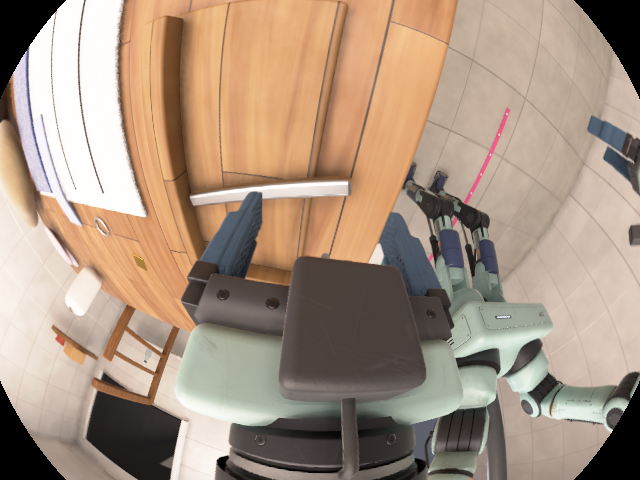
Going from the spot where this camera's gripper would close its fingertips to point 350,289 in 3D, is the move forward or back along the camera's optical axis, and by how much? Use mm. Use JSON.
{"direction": "back", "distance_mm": 108}

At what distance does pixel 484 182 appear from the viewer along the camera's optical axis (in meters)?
0.93

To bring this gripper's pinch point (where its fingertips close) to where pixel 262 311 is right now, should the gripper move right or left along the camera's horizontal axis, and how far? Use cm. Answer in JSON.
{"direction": "left", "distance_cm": 2.2}

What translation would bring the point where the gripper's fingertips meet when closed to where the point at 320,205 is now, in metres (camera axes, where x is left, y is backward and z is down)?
(0.003, -0.142, -0.032)

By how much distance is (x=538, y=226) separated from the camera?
3.408ft

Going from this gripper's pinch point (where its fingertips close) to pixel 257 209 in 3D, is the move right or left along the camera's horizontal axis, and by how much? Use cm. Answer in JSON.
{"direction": "left", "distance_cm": 4.5}

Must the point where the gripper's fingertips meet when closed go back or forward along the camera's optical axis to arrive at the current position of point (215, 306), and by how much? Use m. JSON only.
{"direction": "back", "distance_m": 0.096}

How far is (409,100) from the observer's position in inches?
7.42

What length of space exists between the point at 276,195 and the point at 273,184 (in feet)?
0.05

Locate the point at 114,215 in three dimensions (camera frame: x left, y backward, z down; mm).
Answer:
(521, -350, -62)

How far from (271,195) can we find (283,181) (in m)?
0.02

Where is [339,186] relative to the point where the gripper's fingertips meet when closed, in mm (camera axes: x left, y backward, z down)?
(-19, -87, -46)

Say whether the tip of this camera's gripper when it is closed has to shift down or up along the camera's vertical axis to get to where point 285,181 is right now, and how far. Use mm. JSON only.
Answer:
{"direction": "up", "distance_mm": 55}

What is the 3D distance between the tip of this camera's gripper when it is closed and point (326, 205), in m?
0.14

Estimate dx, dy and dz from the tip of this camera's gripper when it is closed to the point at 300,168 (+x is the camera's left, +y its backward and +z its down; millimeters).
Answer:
(28, -94, -71)

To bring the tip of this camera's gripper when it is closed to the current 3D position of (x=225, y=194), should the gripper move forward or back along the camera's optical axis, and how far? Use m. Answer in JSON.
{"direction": "forward", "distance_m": 0.106}

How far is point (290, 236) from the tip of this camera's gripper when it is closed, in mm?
179

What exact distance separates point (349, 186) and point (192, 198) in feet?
0.74

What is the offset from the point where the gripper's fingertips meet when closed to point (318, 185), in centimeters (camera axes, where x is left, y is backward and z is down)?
(0.6, -8.8, -4.7)

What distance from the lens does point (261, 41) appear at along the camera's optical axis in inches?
5.74
